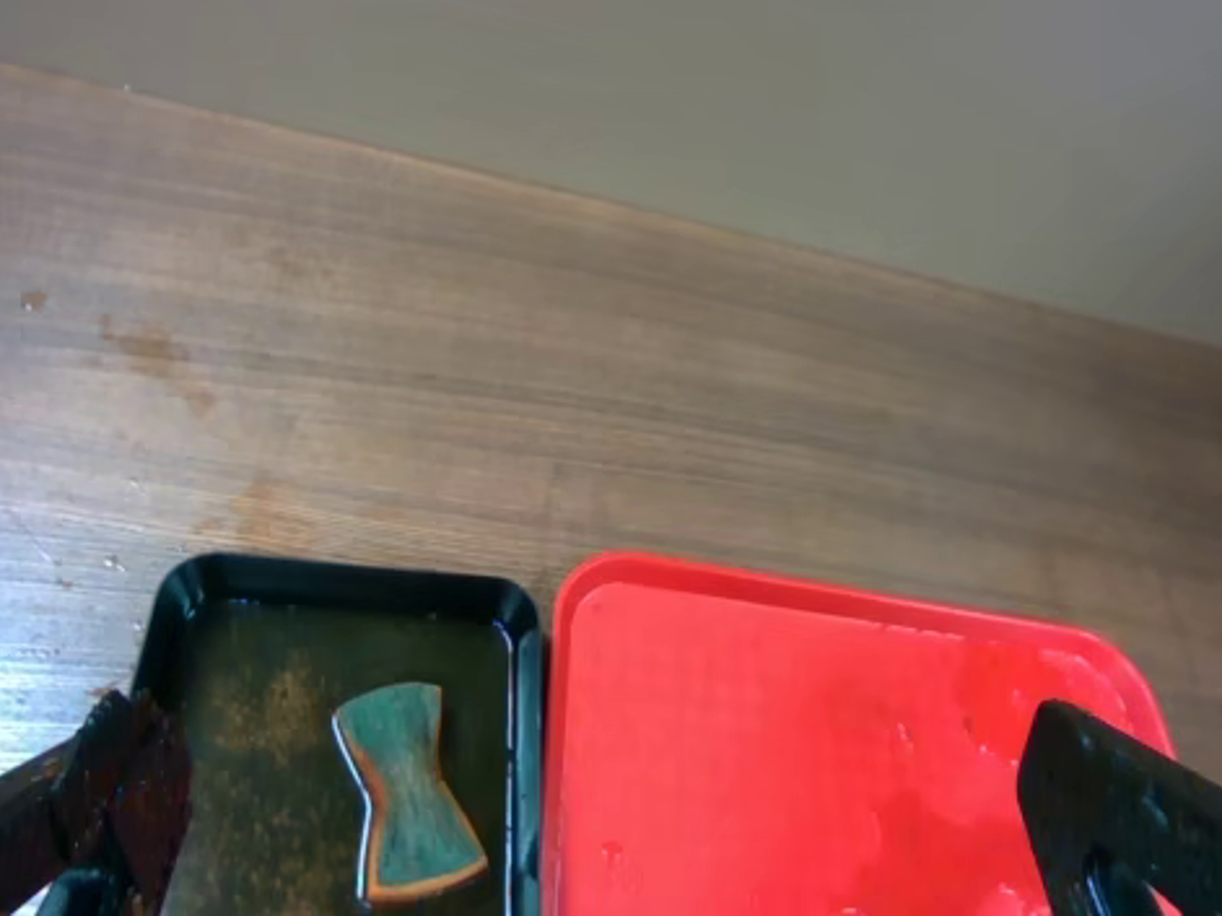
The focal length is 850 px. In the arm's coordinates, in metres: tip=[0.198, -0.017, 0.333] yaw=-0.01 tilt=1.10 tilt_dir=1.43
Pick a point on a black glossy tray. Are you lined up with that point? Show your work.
Black glossy tray: at (281, 634)
Spot straight below the gripper: below the image
Offset right in the image ≈ -0.079 m
Offset up in the image ≈ 0.149 m
Image right, in the arm's axes = (cos(yaw), sin(yaw)) = (cos(-0.01), sin(-0.01)) = (1.000, -0.010)
Image up, in the arm's axes = (-sin(yaw), cos(yaw)) = (0.010, 1.000)
Move = offset right × image right + offset up × image up = -0.079 × (1.000, -0.010) + 0.149 × (0.010, 1.000) = (-0.078, 0.150) m
Goal = tip + move = (0.198, -0.017) + (-0.078, 0.150) = (0.120, 0.133) m
Length of the move = √((-0.078)² + 0.150²) = 0.169 m
Lined up (within 0.02 m)? 0.169 ≥ 0.02, so no
